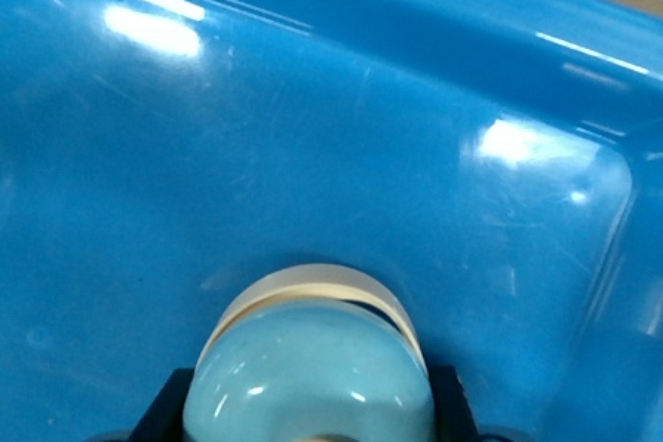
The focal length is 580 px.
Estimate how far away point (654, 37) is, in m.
0.115
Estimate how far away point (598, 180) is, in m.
0.149
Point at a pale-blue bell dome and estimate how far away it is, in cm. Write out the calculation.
Pixel: (307, 378)
Edge pixels: (186, 399), (432, 399)
Apparent span = 432 − 186 = 246 px
Real span ≈ 5.3 cm
Distance = focal length × real span ÷ apparent span = 580 × 5.3 ÷ 246 = 12.5 cm
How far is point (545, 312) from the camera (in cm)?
15.3
